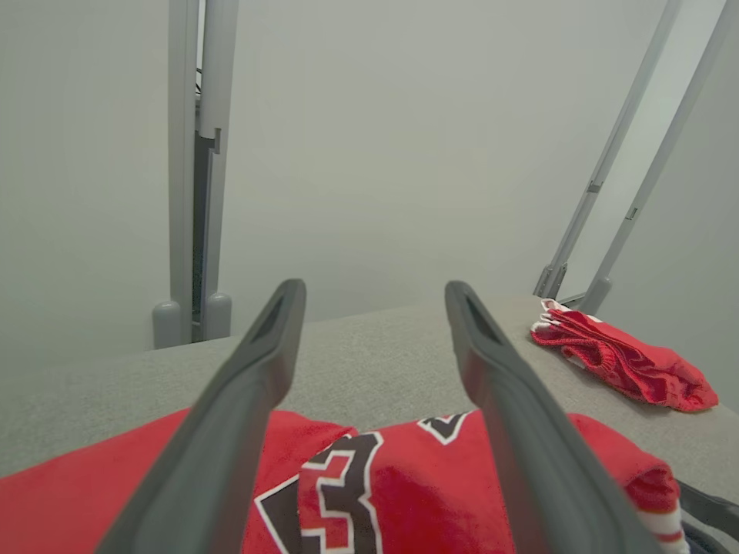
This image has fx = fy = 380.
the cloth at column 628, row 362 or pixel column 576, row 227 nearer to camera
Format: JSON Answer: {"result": "cloth at column 628, row 362"}
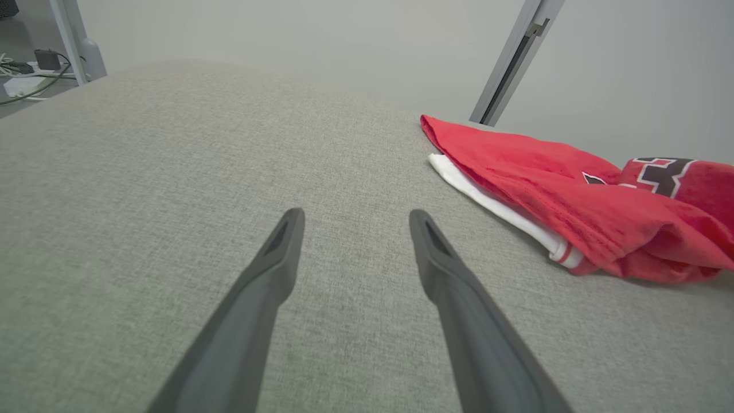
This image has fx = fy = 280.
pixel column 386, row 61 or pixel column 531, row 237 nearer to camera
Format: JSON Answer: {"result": "pixel column 531, row 237"}
